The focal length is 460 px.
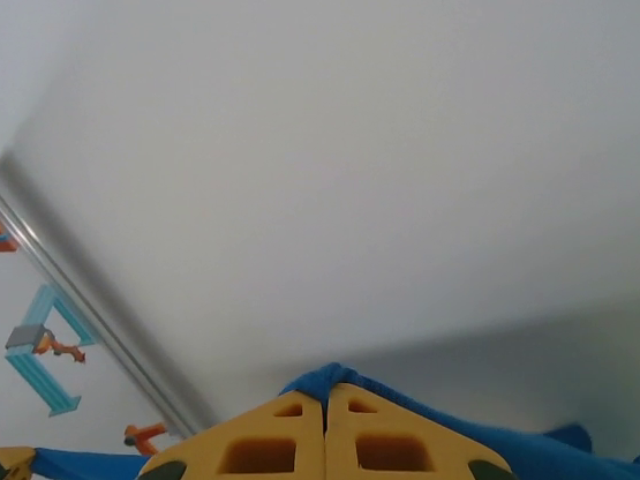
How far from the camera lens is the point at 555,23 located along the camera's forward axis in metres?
0.40

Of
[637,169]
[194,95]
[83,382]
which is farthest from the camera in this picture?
[83,382]

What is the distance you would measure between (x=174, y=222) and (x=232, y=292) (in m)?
0.15

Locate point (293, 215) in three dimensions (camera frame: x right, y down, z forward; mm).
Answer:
(-37, -34, 634)

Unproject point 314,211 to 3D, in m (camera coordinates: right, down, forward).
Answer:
(-0.008, -0.038, 0.614)

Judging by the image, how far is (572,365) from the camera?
54.5 centimetres

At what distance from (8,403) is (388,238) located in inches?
27.88

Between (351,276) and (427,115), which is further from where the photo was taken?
(351,276)

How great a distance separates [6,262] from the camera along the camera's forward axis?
833 millimetres

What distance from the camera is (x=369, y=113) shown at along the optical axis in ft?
1.69

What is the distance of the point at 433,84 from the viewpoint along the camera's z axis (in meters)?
0.47

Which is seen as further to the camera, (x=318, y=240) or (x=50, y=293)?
(x=50, y=293)

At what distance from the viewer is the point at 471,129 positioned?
47.0 cm

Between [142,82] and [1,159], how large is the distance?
0.48 metres

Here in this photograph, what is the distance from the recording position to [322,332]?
2.366 feet

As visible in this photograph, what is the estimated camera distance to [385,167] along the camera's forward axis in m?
0.53
